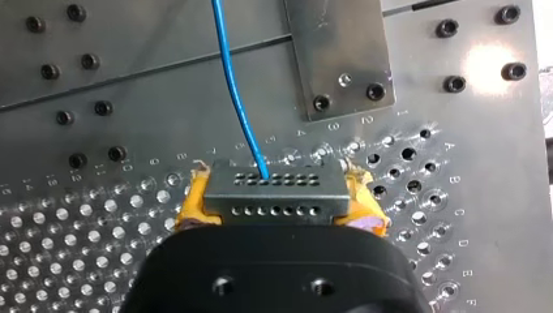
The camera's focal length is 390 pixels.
Operator: Do you have the perforated table in sight?
Robot: yep
Operator: Give the pixel coordinates of a grey connector.
Robot: (274,189)
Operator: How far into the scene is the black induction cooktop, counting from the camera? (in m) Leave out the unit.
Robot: no black induction cooktop in this image
